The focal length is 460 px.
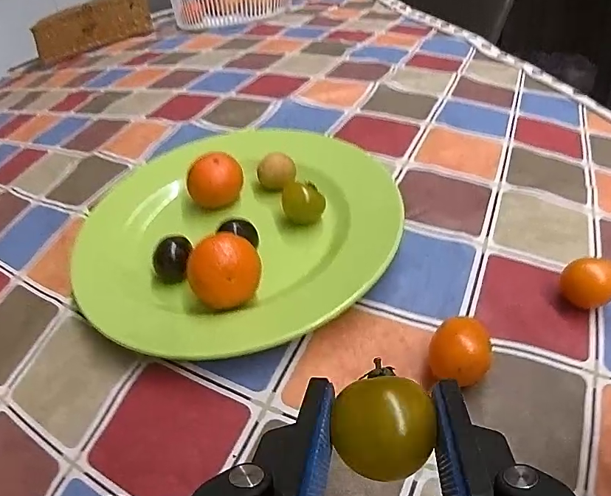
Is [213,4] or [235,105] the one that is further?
[213,4]

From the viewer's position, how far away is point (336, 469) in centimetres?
17.8

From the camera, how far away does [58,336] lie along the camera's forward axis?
251 mm

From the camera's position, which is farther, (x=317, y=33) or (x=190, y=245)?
(x=317, y=33)

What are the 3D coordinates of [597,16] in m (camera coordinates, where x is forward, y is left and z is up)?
(1.880, -1.529, 1.329)

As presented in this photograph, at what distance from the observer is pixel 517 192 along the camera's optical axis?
0.31 m

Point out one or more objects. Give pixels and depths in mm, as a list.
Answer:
- counter (181, 432): 199 mm
- green plate (344, 285): 235 mm

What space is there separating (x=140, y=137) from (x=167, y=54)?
11.92 inches

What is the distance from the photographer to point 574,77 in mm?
1873

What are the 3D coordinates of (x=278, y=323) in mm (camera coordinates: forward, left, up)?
(221, 14, -37)

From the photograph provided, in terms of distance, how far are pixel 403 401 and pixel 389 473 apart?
0.061 feet

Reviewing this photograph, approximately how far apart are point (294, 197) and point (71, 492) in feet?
0.70

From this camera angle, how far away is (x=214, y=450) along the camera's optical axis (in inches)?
7.51

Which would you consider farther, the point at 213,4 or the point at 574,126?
the point at 213,4

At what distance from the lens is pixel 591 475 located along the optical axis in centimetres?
15.4

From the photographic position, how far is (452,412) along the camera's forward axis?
95 mm

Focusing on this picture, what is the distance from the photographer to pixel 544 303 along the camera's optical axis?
0.23 m

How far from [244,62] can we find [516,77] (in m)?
0.36
